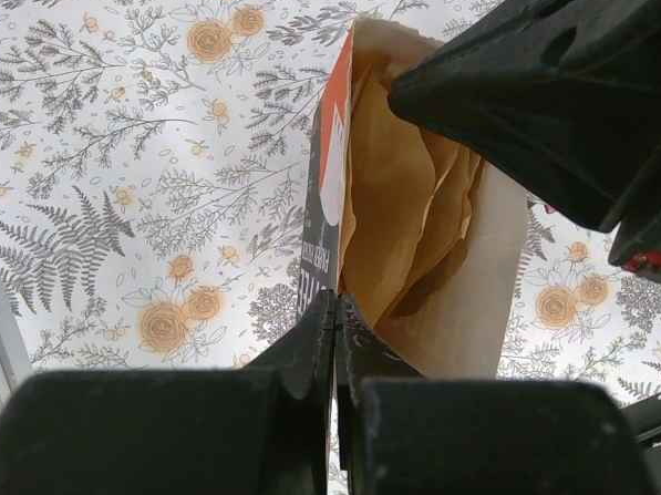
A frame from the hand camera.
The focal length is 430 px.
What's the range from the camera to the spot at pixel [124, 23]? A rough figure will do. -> I'd say 40 centimeters.
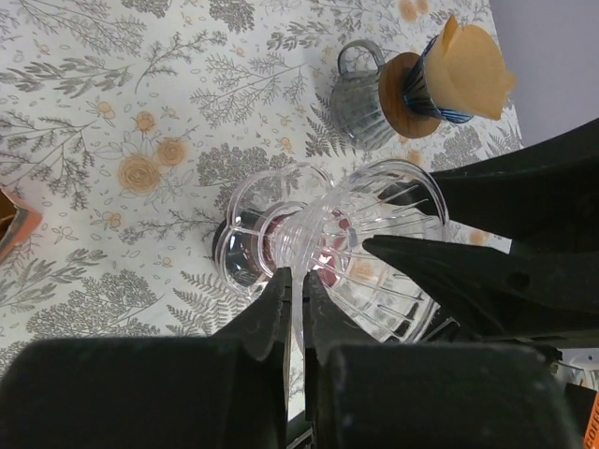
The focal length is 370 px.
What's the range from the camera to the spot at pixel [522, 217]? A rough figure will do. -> I'd say 18 centimeters.
